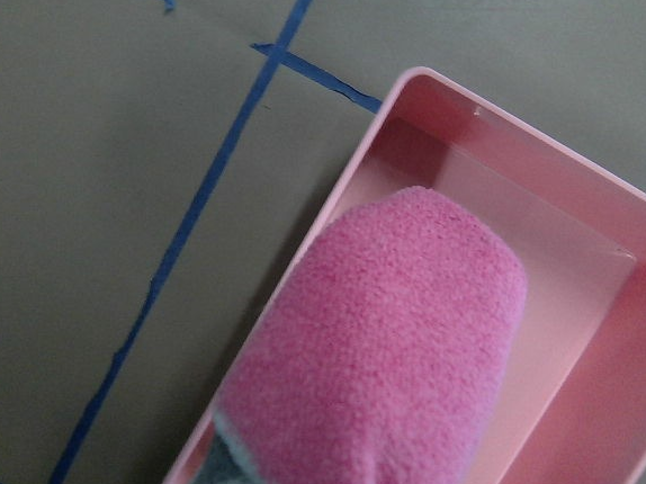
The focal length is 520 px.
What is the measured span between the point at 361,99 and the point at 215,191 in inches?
5.08

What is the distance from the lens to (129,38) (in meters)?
0.379

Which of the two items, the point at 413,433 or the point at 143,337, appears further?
the point at 143,337

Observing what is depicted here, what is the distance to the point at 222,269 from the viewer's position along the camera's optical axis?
0.398m

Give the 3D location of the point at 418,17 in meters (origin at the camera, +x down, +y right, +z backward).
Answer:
(-0.164, 0.070, -0.378)

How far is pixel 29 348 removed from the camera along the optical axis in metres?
0.404

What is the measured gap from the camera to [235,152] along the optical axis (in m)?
0.389

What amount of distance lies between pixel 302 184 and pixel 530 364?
22.7 centimetres

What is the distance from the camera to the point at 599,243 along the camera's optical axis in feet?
1.302

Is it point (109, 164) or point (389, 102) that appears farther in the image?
point (109, 164)

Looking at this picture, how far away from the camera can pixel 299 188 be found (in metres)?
0.391

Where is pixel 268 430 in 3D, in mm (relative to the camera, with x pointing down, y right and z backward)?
(54, -16, -150)

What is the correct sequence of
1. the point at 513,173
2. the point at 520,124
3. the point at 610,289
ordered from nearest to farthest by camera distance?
the point at 520,124 < the point at 513,173 < the point at 610,289

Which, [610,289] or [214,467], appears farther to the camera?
[610,289]

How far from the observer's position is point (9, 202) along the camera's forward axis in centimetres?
39.2

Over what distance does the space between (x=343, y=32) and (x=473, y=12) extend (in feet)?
0.314

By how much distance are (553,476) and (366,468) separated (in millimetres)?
300

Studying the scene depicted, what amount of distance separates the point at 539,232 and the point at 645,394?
13.0 cm

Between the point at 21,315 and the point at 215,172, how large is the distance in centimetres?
18.6

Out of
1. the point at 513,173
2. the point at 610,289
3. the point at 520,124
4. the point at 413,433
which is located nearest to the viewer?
the point at 413,433

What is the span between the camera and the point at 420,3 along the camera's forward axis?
0.377 meters

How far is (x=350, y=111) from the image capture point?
0.385 meters

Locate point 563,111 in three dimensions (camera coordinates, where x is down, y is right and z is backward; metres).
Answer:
(-0.097, 0.180, -0.387)
